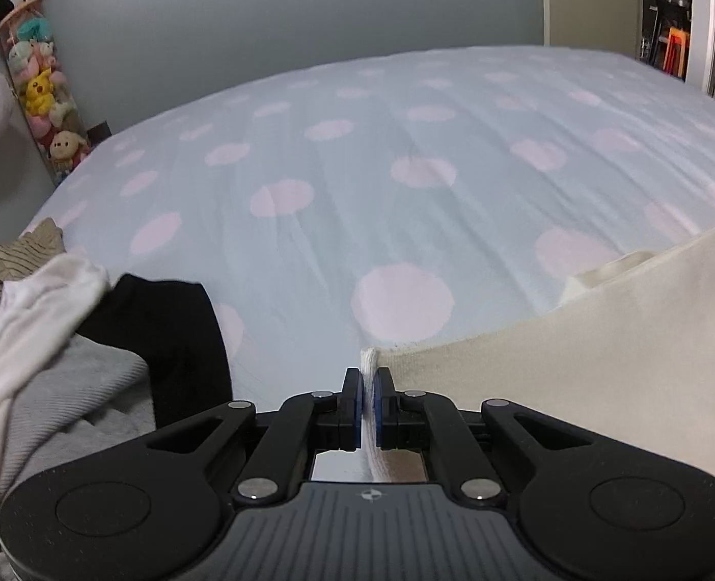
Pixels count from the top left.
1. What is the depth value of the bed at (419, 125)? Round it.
Its depth is about 48 centimeters.
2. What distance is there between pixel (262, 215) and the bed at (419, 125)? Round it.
Roughly 26 centimeters.
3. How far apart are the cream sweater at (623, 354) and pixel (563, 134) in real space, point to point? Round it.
It's about 36 centimeters.
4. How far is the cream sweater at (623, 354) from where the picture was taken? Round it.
It's about 18 centimeters away.
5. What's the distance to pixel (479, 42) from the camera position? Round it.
145 centimeters.
